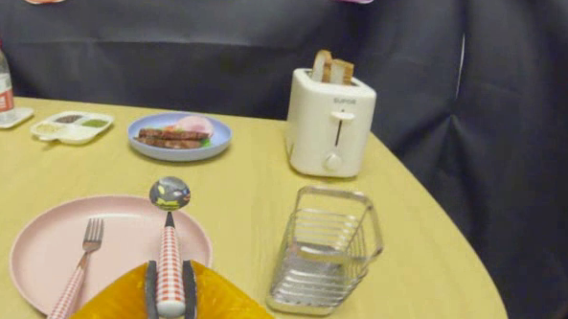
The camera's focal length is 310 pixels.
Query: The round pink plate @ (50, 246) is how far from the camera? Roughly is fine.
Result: About 9in
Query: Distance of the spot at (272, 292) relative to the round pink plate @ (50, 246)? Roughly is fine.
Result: About 9in
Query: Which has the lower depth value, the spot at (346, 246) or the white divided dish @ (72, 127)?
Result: The spot at (346, 246)
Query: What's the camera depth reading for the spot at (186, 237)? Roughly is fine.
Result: About 12in
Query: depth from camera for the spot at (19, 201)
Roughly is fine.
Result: About 12in
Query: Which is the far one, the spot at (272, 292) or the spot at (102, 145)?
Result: The spot at (102, 145)
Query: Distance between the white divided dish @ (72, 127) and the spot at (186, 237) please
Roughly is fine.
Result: About 16in
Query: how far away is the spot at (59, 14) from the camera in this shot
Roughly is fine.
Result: About 25in
